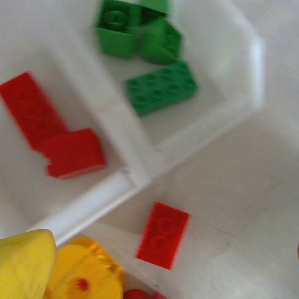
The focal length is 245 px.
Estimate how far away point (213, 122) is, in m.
0.20
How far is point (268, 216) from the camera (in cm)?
23.8
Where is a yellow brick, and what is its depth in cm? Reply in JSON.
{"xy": [82, 274], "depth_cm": 18.4}
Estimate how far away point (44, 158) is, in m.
0.22
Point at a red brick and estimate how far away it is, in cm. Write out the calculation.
Position in the image: (162, 233)
Endpoints: (152, 263), (172, 207)
Apparent size = √((172 − 152)² + (263 − 207)²) = 59 px
True size ≈ 4.7 cm
Distance from the camera = focal length × true size / apparent size = 245 × 4.7 / 59 = 19.5 cm
